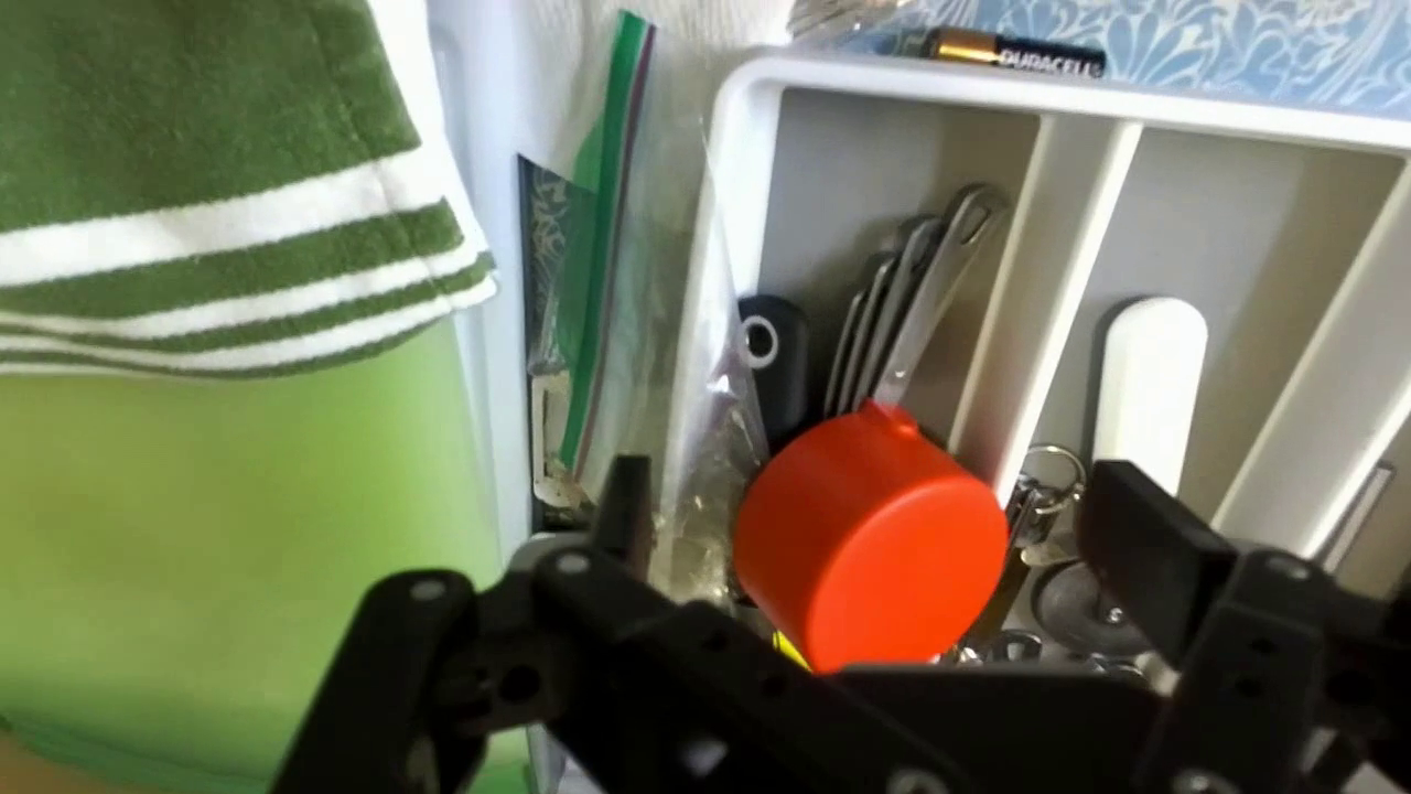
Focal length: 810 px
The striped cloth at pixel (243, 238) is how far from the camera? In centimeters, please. approximately 18.8 centimeters
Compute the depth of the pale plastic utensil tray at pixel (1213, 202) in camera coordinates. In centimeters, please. approximately 25.5 centimeters
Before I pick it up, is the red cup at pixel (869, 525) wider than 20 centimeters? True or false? false
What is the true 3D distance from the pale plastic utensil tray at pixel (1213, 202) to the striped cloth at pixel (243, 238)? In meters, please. approximately 0.276 meters
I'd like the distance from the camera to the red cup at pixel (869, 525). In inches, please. approximately 9.8 inches
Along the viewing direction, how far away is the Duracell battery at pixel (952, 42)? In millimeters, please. approximately 239 millimeters
